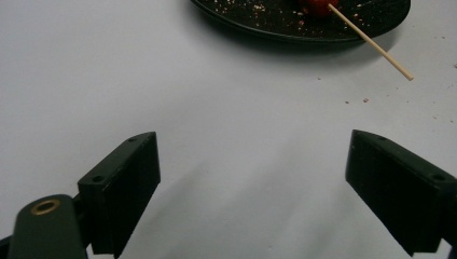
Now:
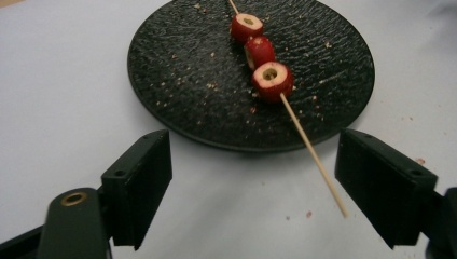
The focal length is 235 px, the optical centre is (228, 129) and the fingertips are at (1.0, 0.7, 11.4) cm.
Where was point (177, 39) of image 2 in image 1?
out of view
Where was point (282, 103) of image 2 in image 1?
[330, 15]
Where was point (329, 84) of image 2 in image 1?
[367, 7]
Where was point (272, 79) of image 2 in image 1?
out of view
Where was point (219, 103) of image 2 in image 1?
[269, 17]
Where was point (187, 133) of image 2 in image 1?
[248, 27]
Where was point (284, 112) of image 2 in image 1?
[330, 25]
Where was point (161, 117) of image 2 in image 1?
[222, 17]
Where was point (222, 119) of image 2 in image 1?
[276, 26]
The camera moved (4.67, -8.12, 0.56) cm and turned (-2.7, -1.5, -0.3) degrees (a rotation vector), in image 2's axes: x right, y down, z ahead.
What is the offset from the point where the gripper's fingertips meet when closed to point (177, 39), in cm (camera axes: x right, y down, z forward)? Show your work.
Match in image 1: out of view, so can't triangulate
Depth by eye ≈ 22.0 cm
Right of the camera = (x − centre x) × depth / focal length = (177 − 228) × 22.0 / 235 = -4.8 cm
Down from the camera = (y − centre y) × depth / focal length = (39 − 129) × 22.0 / 235 = -8.4 cm
From the fingertips = (right, down, depth) − fingertips = (-4.8, -8.4, 22.0) − (1.0, 0.7, 11.4) = (-5.8, -9.1, 10.6) cm
Is that point where the fingertips would close? no
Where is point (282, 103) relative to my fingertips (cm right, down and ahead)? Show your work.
Match in image 1: (330, 15)
Lens distortion: small
Without the rotation = (330, 15) rotated by (2.7, 1.5, 0.3) degrees = (341, 0)
Disparity in y = 0 − 103 = -103 px
Pixels from centre = 0 − 129 = -129 px
Depth = (focal length × move down − pixels from centre × move ahead) / disparity = (235 × (-8.12) − (-129) × 0.56) / (-103) = (-1908.2 − (-72.24)) / (-103) = -1835.96 / (-103) = 17.8 cm
Right of the camera = (x − centre x) × depth / focal length = (282 − 228) × 17.8 / 235 = 4.1 cm
Down from the camera = (y − centre y) × depth / focal length = (103 − 129) × 17.8 / 235 = -2.0 cm
From the fingertips = (right, down, depth) − fingertips = (4.1, -2.0, 17.8) − (1.0, 0.7, 11.4) = (3.1, -2.7, 6.4) cm
Is that point where the fingertips would close? no
